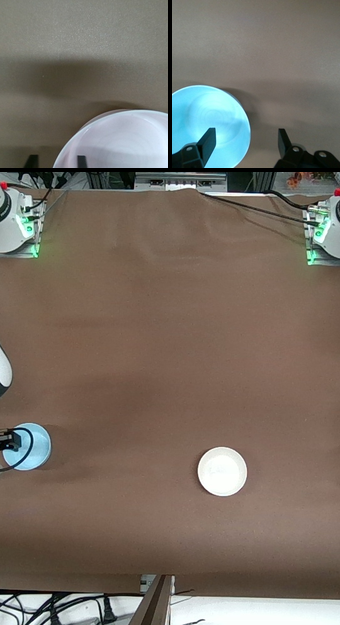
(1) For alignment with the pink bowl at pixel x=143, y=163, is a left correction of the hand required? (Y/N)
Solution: N
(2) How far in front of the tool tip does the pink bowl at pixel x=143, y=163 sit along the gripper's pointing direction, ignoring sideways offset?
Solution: about 0.7 cm
